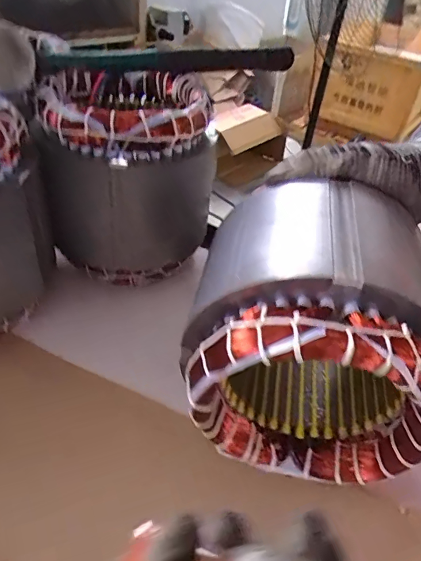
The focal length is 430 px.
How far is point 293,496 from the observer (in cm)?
30.6

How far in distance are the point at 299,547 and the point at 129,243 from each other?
31.1cm

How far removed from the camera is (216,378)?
224mm

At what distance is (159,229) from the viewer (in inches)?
16.96

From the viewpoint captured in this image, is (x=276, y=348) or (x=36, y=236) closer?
(x=276, y=348)

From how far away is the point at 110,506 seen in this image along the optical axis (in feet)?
1.027

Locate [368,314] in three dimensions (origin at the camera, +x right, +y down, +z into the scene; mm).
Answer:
(78, 17, 214)

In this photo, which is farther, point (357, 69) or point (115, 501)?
point (357, 69)

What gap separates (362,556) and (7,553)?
0.224 m

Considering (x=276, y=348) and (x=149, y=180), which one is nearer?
(x=276, y=348)

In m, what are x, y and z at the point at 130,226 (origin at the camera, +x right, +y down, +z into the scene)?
(-0.074, -0.051, 0.406)

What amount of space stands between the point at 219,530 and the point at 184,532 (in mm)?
34

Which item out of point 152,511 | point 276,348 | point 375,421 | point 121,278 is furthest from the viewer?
point 121,278

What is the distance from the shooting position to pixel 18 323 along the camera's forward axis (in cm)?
35.4

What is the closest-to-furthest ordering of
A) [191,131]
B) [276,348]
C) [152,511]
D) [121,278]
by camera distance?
1. [276,348]
2. [152,511]
3. [191,131]
4. [121,278]

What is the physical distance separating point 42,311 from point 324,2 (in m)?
1.795

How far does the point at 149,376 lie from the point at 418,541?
0.682ft

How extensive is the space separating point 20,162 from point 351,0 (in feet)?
6.237

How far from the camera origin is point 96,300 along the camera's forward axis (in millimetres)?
392

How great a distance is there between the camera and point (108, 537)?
0.298 metres

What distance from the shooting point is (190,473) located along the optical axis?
328mm

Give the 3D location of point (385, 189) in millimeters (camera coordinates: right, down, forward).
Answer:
(117, -61, 289)

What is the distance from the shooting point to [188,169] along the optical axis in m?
0.383
